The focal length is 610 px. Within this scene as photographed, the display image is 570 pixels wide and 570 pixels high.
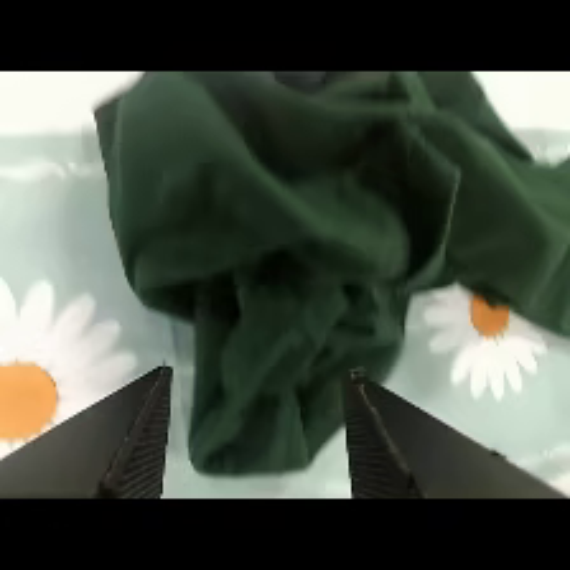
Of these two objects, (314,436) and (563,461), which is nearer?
(314,436)

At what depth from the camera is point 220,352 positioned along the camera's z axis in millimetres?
294

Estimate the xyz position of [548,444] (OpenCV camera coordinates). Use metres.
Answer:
(0.207, 0.110, 0.449)

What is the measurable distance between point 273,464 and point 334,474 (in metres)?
0.064

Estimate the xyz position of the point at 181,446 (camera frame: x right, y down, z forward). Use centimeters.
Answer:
(-4.4, 8.0, 32.0)

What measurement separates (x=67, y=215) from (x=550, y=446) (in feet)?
1.225

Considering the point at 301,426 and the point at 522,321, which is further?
the point at 522,321

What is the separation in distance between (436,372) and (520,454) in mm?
97

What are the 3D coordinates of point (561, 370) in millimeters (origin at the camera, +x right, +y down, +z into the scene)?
(223, 57, 462)

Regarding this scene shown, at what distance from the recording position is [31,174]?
0.296 meters

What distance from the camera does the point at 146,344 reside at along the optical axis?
315 mm

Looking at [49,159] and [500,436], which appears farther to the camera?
[500,436]

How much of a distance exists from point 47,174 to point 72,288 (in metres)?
0.057

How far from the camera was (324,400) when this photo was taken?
0.330m

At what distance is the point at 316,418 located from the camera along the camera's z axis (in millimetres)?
331

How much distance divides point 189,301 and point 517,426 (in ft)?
0.888

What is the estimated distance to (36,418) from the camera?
288mm

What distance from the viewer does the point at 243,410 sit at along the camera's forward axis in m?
0.289

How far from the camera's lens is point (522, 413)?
1.440ft

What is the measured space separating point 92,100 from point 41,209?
0.064m

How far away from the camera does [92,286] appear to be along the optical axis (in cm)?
30.5
